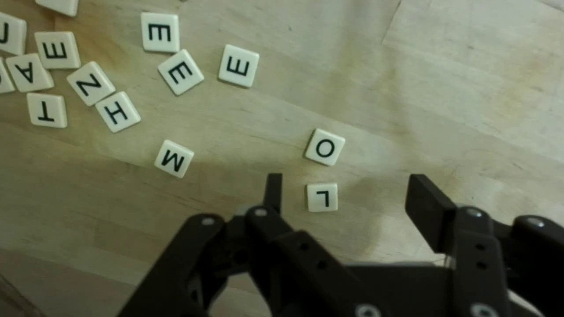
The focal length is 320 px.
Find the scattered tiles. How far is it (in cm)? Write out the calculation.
Position in the image: (118, 112)
Edges: (109, 97), (127, 127)
Size in the image = sqrt((127 - 109)**2 + (127 - 97)**2) = 35 px
Actual size ~ 1.9 cm
Distance from the camera = focal length * actual size / size in the image = 320 * 1.9 / 35 = 17.4 cm
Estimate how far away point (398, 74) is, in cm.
17.8
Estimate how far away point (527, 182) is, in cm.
20.0
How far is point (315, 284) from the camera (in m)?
0.079
